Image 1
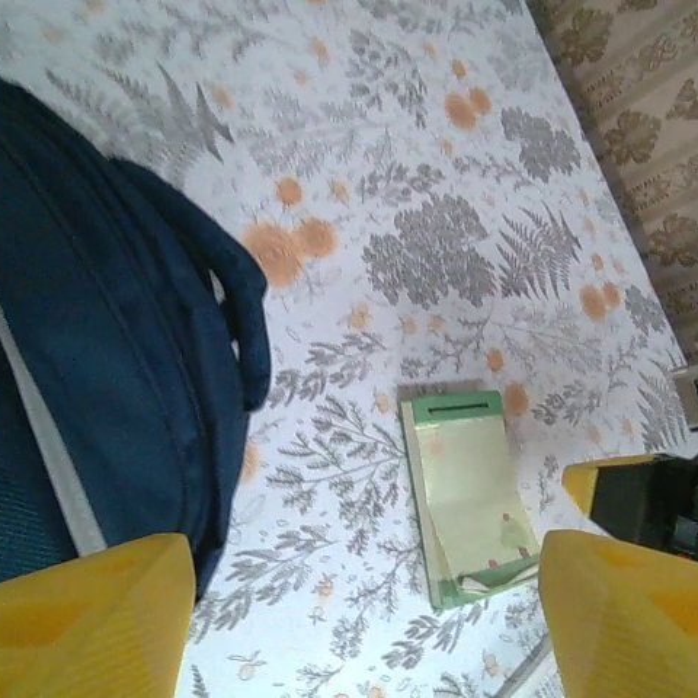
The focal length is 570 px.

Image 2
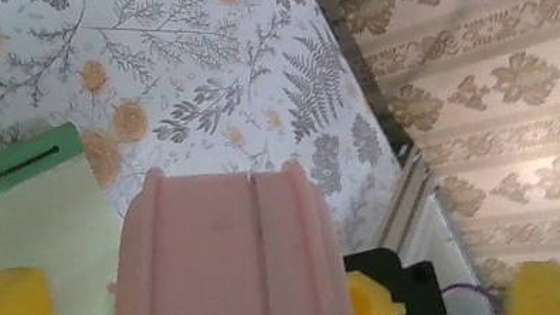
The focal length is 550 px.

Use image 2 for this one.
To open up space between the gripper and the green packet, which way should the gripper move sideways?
right
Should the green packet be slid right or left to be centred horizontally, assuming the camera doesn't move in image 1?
left
